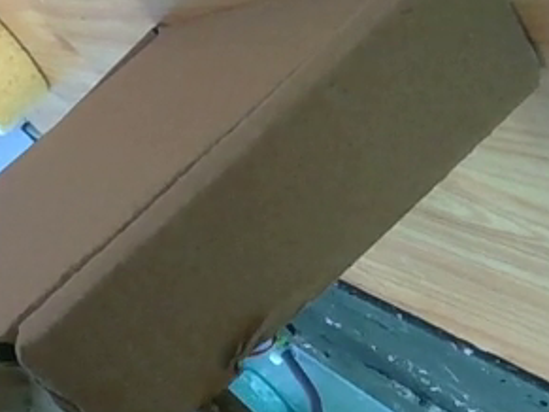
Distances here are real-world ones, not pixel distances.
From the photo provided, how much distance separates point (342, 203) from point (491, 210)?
2.67 inches

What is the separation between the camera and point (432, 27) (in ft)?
0.396

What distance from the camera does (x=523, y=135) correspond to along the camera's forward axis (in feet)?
0.487

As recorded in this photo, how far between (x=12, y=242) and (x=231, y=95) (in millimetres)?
46

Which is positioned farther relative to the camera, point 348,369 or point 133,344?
point 348,369

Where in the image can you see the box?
(259, 191)

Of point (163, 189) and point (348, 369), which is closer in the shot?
point (163, 189)

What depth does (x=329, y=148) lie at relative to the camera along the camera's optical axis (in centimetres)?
11.8

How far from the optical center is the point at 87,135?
6.73 inches

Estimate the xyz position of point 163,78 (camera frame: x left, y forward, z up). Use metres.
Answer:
(0.023, 0.169, 0.026)

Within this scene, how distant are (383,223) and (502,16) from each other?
1.26 inches

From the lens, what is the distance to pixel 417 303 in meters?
0.268

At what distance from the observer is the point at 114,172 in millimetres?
133

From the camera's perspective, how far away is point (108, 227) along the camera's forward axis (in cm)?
11.1

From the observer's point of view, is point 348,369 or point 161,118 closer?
point 161,118

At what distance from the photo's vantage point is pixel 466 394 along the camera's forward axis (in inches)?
11.94

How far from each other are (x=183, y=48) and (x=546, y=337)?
0.364ft

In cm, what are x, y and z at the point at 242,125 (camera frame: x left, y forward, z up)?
(0.5, 11.4, 1.1)
